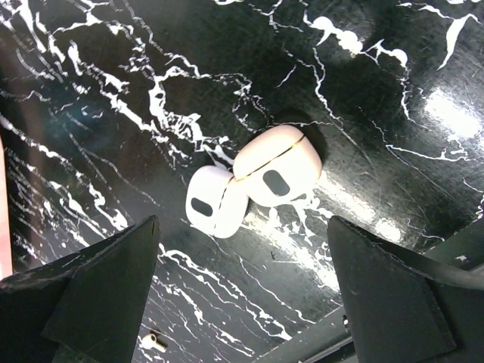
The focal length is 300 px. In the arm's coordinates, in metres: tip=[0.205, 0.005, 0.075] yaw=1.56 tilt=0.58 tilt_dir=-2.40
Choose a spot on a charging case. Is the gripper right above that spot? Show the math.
Charging case: at (277, 166)
Going straight down, the gripper lands at: (269, 188)
Offset right in the picture ~ 0.005 m
Offset up in the picture ~ 0.015 m
Picture right, in the arm's axes = (cos(yaw), sin(yaw)) = (cos(1.56), sin(1.56)) = (0.011, 1.000)
Picture up, in the arm's axes = (-sin(yaw), cos(yaw)) = (-1.000, 0.011)
Move = offset right * picture right + offset up * picture up = 0.005 * (0.011, 1.000) + 0.015 * (-1.000, 0.011) = (-0.015, 0.005) m
Goal = tip + move = (0.205, 0.005) + (-0.015, 0.005) = (0.190, 0.010) m
Length of the move = sqrt((-0.015)**2 + 0.005**2) = 0.016 m
Lined up (within 0.02 m)? 0.016 < 0.02, so yes
